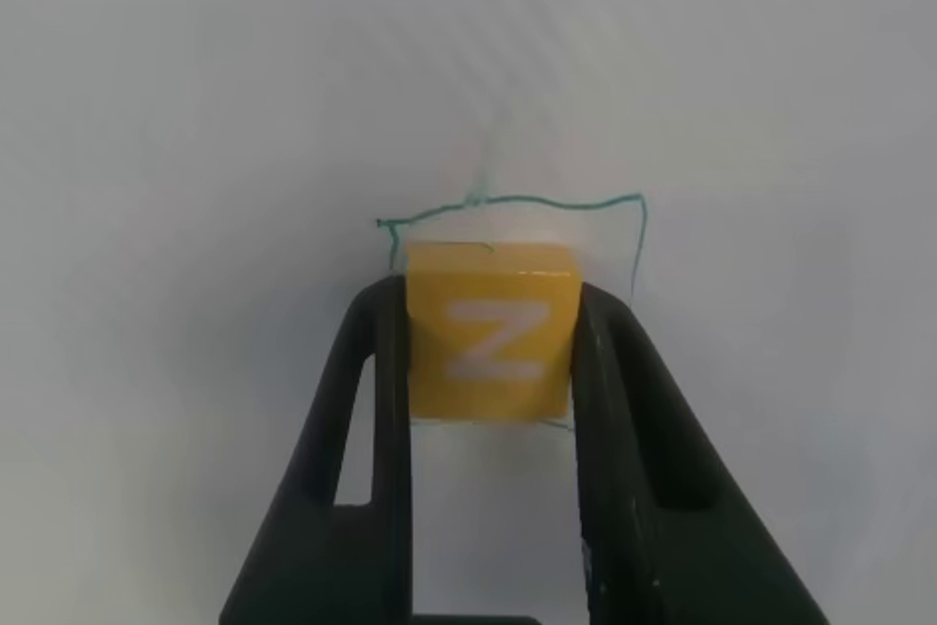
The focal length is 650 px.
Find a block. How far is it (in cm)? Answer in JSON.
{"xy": [491, 292], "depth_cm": 11.2}
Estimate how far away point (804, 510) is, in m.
0.15
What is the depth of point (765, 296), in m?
0.13
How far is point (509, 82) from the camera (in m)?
0.11
